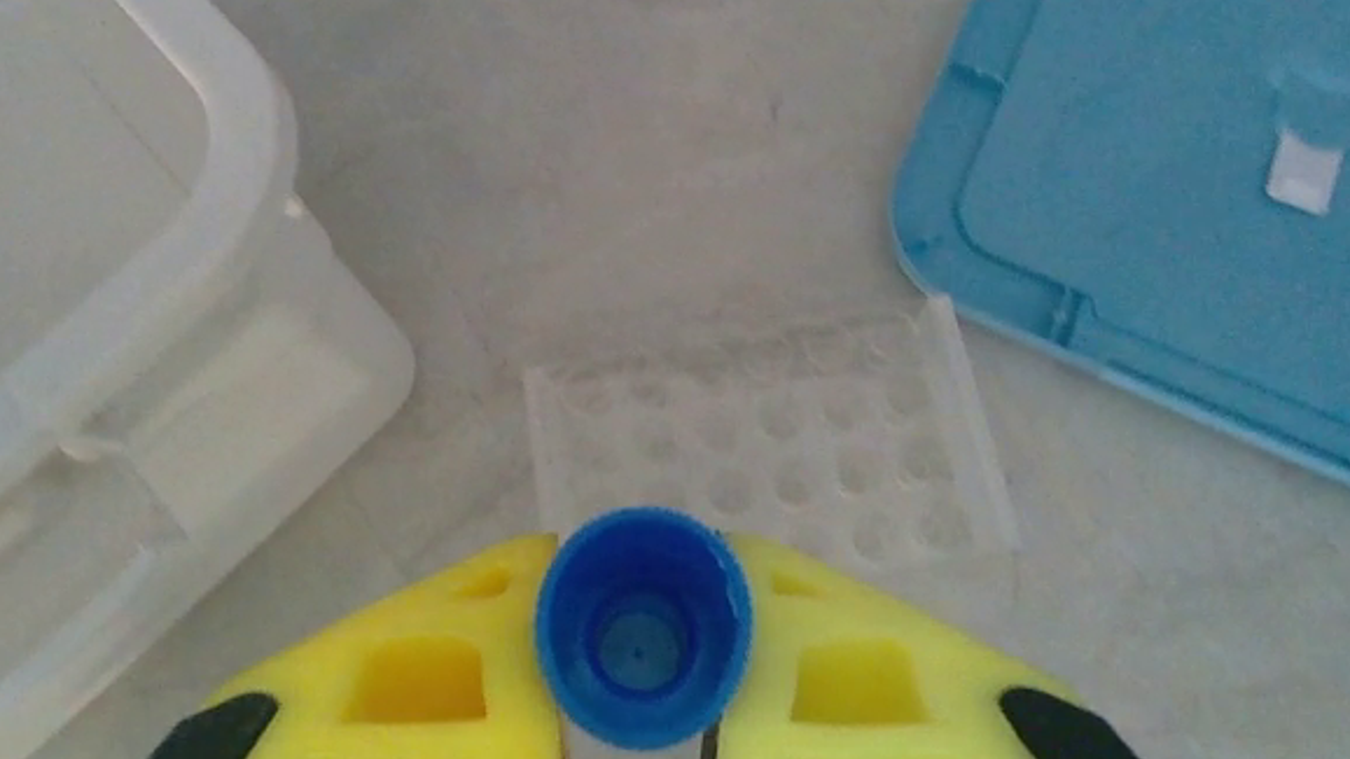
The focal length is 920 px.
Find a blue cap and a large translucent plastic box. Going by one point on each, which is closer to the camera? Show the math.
Blue cap: at (643, 606), depth ≈ 7.7 cm
Large translucent plastic box: at (134, 360), depth ≈ 15.5 cm
Compare the depths: 7.7 < 15.5
Answer: blue cap
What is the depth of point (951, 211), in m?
0.319
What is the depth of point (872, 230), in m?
0.324
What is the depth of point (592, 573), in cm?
7.3
